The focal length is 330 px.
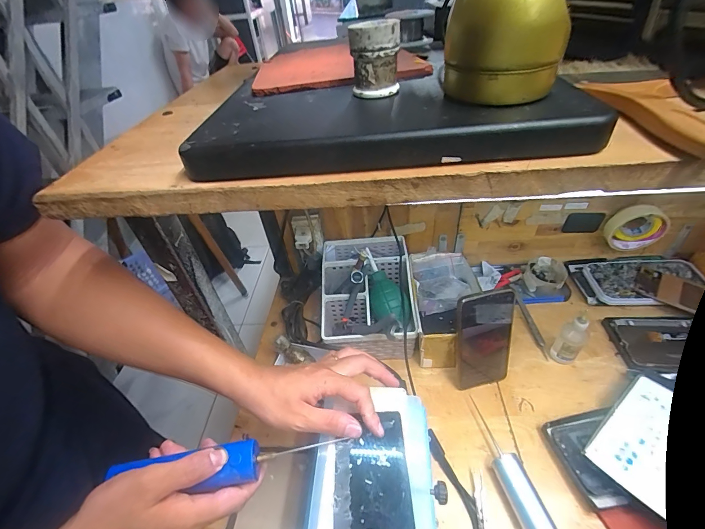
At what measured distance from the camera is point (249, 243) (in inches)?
72.28

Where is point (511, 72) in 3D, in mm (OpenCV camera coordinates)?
(88, -107, 183)

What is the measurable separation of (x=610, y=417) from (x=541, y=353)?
0.389ft

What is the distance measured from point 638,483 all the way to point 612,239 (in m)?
0.38

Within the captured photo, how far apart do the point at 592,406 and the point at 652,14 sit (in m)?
0.44

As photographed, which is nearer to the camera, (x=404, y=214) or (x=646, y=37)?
(x=646, y=37)

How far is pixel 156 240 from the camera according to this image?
1.013ft

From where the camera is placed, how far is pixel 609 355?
1.637 feet

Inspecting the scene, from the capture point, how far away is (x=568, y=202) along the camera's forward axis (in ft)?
1.79

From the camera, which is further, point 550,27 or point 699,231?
point 699,231

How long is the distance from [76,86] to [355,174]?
1.01 metres

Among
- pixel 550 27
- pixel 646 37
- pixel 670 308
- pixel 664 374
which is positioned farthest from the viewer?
pixel 670 308

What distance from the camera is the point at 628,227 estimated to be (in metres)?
0.54

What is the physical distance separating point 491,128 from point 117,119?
260.6cm

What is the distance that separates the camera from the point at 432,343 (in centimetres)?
47.4

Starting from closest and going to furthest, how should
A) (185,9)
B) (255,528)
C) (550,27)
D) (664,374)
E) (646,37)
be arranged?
(550,27), (646,37), (255,528), (664,374), (185,9)

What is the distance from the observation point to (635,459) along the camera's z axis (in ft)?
1.26

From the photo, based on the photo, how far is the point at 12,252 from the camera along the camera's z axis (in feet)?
0.90

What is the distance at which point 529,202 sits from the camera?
1.830ft

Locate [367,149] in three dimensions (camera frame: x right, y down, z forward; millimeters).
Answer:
(9, -68, 194)

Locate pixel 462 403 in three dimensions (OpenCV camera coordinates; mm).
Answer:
(160, 203, 479)

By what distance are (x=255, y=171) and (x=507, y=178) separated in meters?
0.15

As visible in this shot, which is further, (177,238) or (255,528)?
(255,528)
